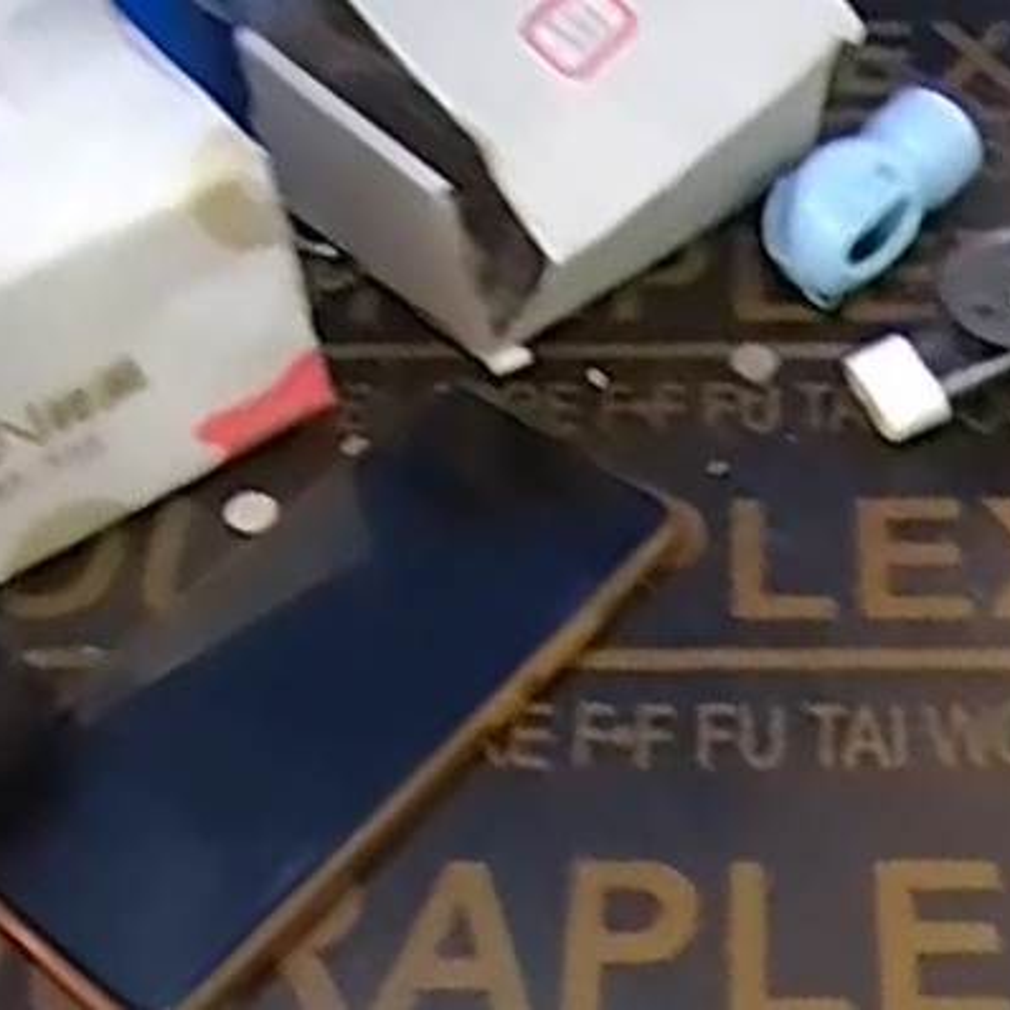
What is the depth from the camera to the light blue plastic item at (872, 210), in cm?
46.8
